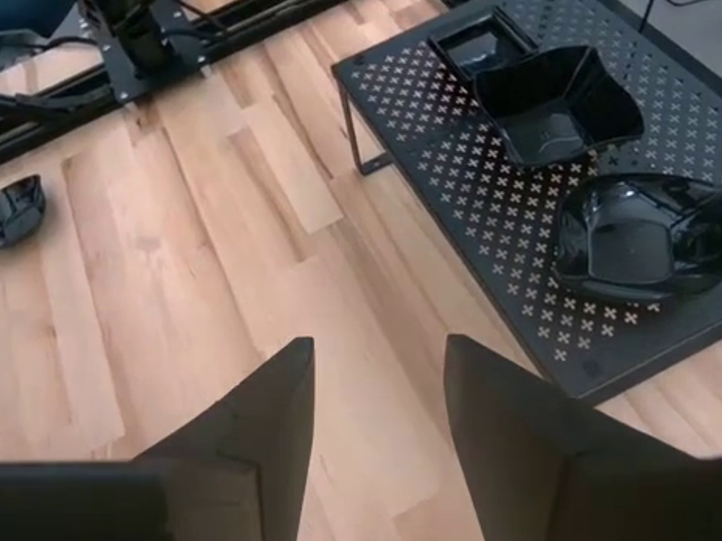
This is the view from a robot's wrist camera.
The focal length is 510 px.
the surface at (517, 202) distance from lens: 34.6 cm
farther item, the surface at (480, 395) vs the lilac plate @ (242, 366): lilac plate not visible
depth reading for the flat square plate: 40.6 cm
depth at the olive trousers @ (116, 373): no olive trousers visible
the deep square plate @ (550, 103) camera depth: 37.8 cm
